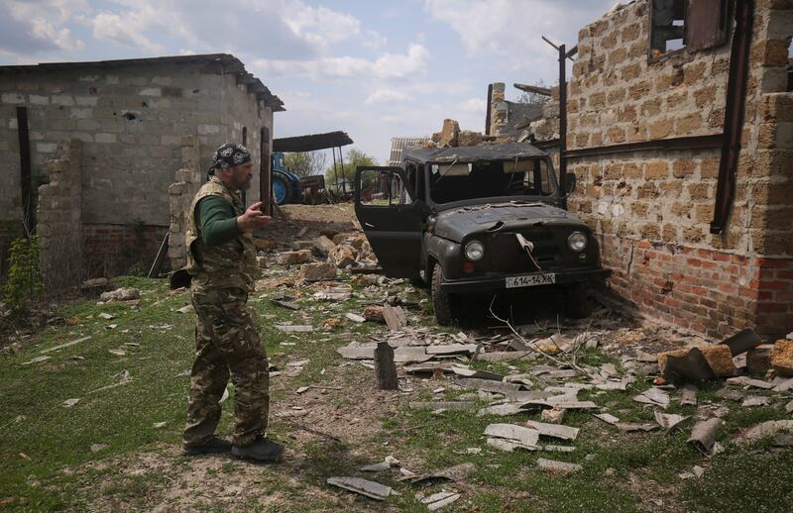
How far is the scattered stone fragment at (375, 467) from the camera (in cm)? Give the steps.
Endpoints: (360, 471), (389, 464)
Actual size ≈ 18.1 cm
Size in the image = sqrt((389 - 360)^2 + (471 - 464)^2) = 30 px
Focal length ≈ 630 px
Depth = focal length * actual size / size in the image = 630 * 18.1 / 30 = 380.1 cm
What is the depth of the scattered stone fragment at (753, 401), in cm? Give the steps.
Endpoints: (742, 402), (769, 400)
Actual size ≈ 19.3 cm
Size in the image = sqrt((769 - 742)^2 + (402 - 400)^2) = 27 px
Depth = focal length * actual size / size in the image = 630 * 19.3 / 27 = 450.3 cm
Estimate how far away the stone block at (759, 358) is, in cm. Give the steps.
Endpoints: (760, 344), (760, 376)
Actual size ≈ 25.4 cm
Size in the image = 376 - 344 = 32 px
Depth = focal length * actual size / size in the image = 630 * 25.4 / 32 = 500.1 cm
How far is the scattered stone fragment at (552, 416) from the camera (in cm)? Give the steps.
Endpoints: (540, 413), (565, 416)
Actual size ≈ 17.4 cm
Size in the image = sqrt((565 - 540)^2 + (416 - 413)^2) = 25 px
Depth = focal length * actual size / size in the image = 630 * 17.4 / 25 = 438.5 cm
